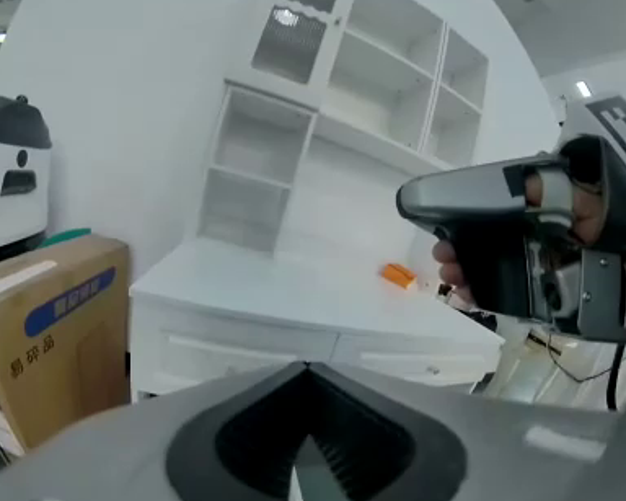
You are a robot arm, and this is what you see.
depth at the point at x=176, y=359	40 cm
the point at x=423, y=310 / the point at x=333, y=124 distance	66 cm
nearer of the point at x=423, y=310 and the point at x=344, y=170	The point at x=423, y=310
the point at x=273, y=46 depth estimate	59 cm
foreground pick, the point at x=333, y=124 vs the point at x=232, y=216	The point at x=333, y=124
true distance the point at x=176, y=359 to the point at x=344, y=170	88 cm
